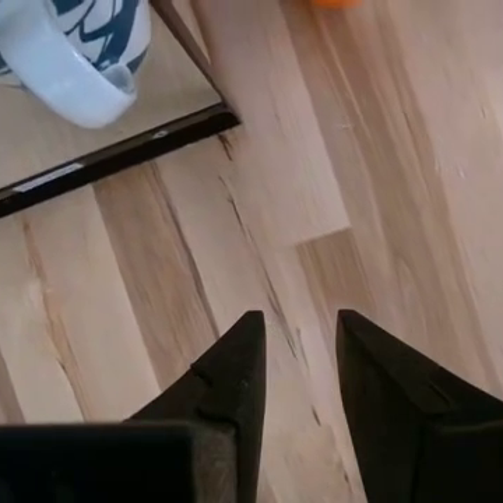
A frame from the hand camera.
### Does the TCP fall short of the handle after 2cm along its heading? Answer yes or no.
yes

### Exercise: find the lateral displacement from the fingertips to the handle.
5.8cm left

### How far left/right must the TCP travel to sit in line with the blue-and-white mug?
6.1cm left

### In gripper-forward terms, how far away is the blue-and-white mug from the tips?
2.9cm

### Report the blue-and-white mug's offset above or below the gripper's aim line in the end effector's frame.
6.4cm up

